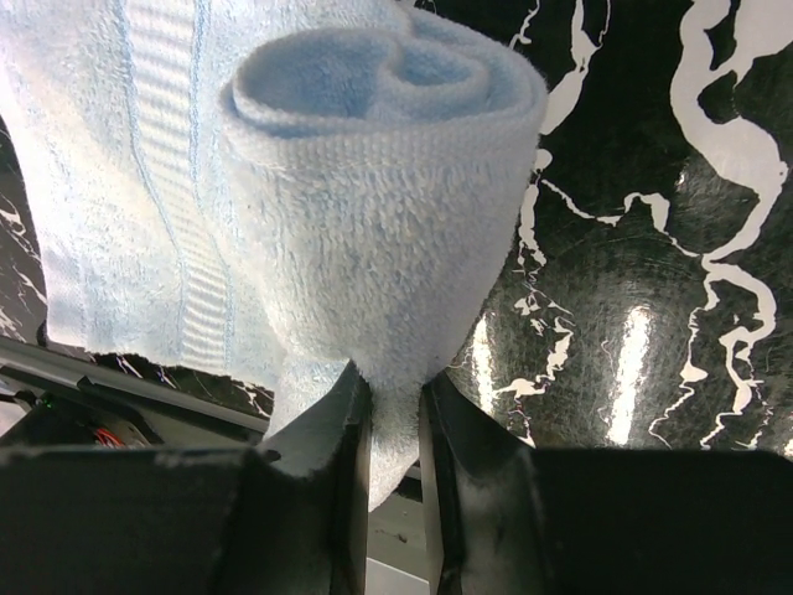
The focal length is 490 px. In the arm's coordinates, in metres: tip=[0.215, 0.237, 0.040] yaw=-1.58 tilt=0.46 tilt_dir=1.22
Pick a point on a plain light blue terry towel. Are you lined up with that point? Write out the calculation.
Plain light blue terry towel: pixel (276, 186)
Where the gripper would land: (435, 301)
Gap right in the image ≈ -0.020 m
Gap up in the image ≈ 0.064 m
Image right, in the arm's axes = (cos(yaw), sin(yaw)) = (cos(-1.58), sin(-1.58)) = (-0.009, -1.000)
Image up, in the arm's axes = (-sin(yaw), cos(yaw)) = (1.000, -0.009)
Move = gap right * image right + gap up * image up = -0.020 * (-0.009, -1.000) + 0.064 * (1.000, -0.009) = (0.064, 0.019) m
Target = tip + move = (0.215, 0.237) + (0.064, 0.019) = (0.279, 0.256) m
Distance to move = sqrt(0.064^2 + 0.019^2) = 0.067 m
Lined up (within 0.02 m)? 0.067 >= 0.02, so no
